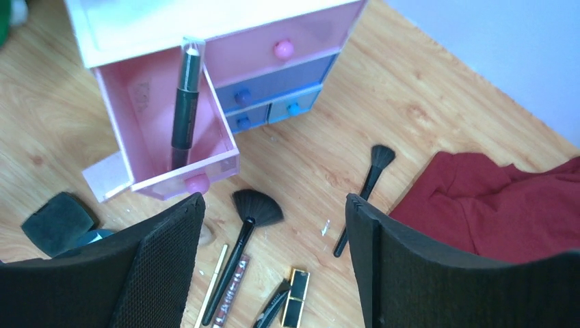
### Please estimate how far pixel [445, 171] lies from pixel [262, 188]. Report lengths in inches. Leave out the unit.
11.7

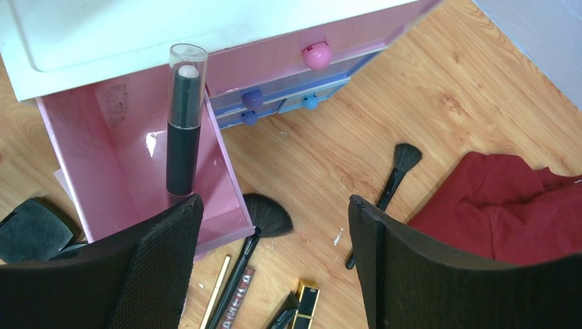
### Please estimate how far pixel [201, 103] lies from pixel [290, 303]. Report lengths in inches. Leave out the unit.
12.2

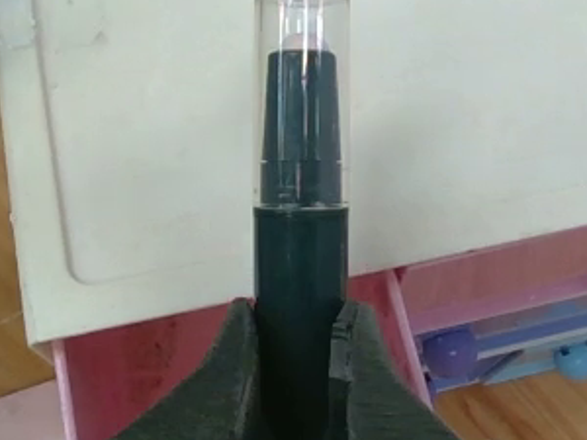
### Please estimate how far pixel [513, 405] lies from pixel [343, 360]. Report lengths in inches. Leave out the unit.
12.5

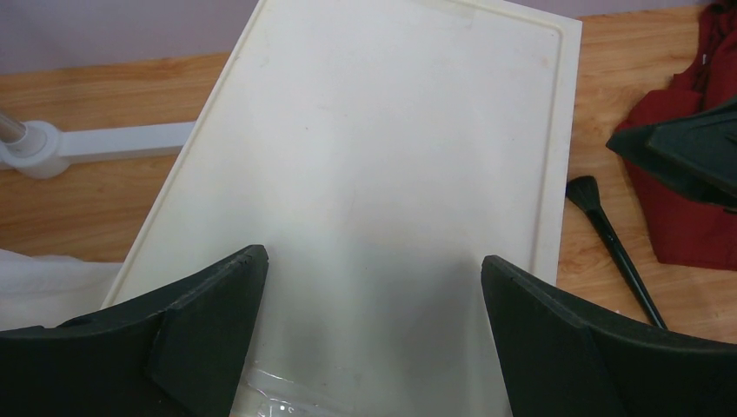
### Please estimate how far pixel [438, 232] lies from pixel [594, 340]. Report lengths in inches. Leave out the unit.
3.5

